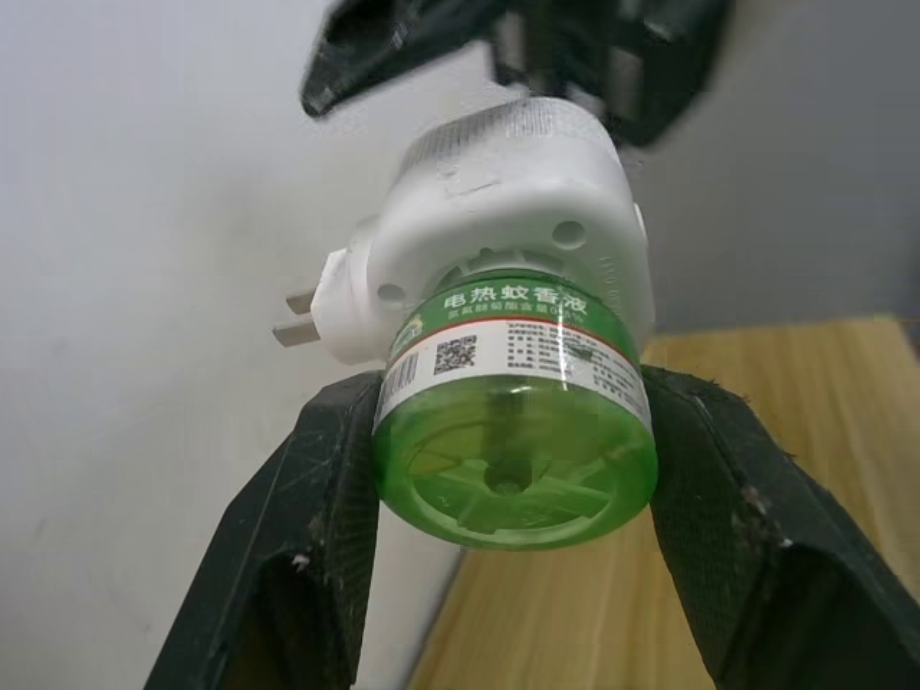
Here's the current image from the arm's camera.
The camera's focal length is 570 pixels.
### For a two-finger grasp, how wide is the green liquid bottle? Round it.
about 4 centimetres

### Estimate how far from the lens the green liquid bottle is. Round it.
about 7 centimetres

